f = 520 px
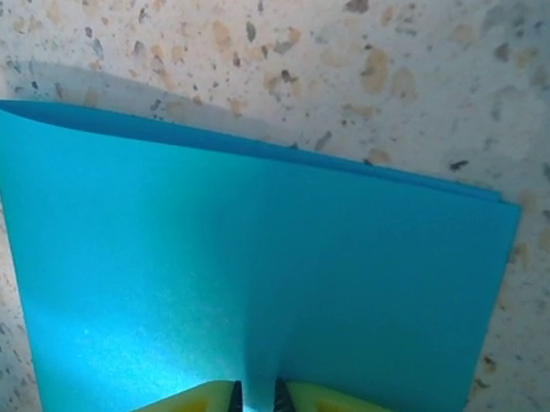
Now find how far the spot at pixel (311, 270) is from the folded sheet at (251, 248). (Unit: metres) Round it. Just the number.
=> 0.01
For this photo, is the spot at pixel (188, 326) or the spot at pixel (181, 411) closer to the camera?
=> spot at pixel (181, 411)
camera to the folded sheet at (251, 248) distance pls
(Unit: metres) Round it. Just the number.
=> 0.08
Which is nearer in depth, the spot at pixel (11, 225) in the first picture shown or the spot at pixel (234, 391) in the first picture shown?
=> spot at pixel (234, 391) in the first picture shown
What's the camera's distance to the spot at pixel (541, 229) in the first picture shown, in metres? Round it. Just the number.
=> 0.06
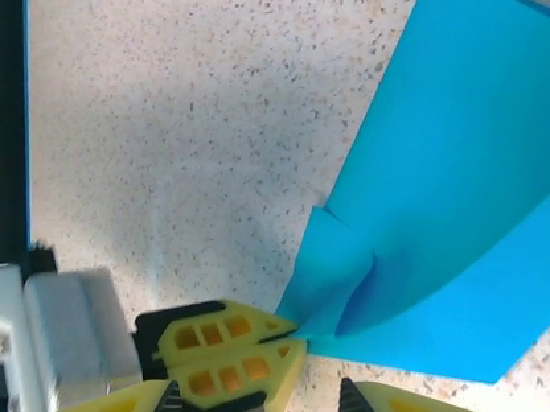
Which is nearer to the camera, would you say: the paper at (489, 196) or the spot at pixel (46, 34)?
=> paper at (489, 196)
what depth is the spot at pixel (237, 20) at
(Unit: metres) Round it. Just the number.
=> 0.27
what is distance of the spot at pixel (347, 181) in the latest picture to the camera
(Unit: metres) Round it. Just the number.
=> 0.21
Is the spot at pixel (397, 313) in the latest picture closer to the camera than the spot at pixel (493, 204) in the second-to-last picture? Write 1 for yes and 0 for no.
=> 0
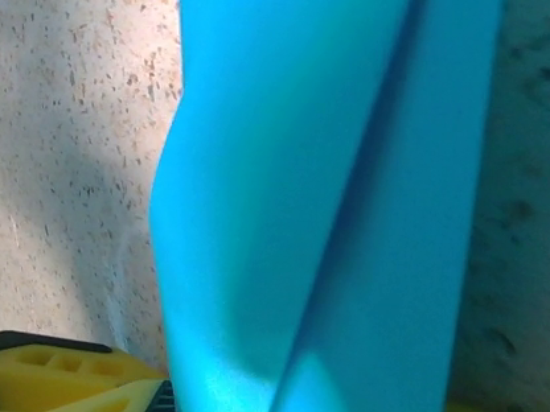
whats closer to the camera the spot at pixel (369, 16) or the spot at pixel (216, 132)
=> spot at pixel (369, 16)
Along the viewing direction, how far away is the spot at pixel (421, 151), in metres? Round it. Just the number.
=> 0.06
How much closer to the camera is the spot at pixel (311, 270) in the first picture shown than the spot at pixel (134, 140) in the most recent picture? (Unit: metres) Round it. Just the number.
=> 0.07
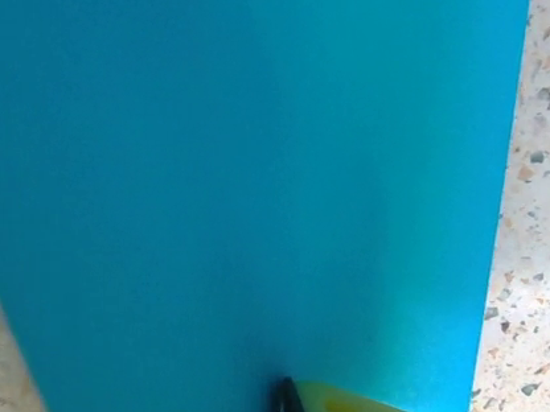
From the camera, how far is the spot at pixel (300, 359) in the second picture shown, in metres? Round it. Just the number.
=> 0.22
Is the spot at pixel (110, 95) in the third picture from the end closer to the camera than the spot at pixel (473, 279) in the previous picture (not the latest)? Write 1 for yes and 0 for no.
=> 0
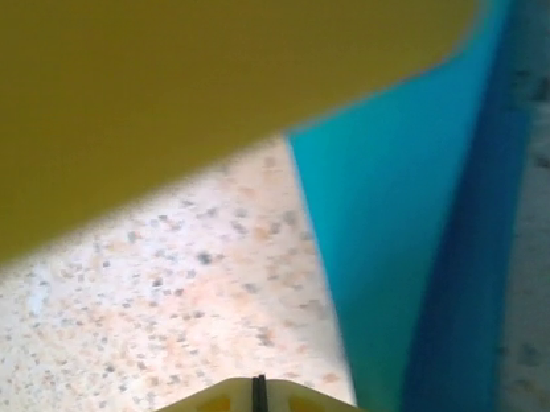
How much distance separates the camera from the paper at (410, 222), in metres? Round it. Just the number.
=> 0.09
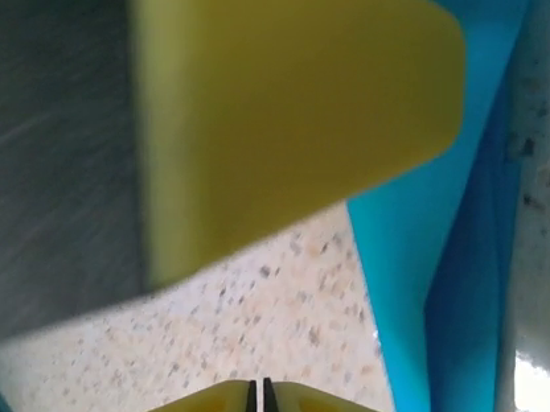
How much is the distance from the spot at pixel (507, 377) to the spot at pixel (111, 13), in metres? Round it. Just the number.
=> 0.10
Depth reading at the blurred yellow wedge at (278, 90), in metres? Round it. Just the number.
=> 0.05
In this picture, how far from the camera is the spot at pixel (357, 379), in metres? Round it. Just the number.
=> 0.13
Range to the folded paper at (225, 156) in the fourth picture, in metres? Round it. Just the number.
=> 0.08
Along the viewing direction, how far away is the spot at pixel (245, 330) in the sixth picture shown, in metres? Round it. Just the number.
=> 0.16
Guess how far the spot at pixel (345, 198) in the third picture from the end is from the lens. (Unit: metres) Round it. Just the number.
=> 0.08
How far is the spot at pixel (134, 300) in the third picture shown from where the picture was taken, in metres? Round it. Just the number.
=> 0.17
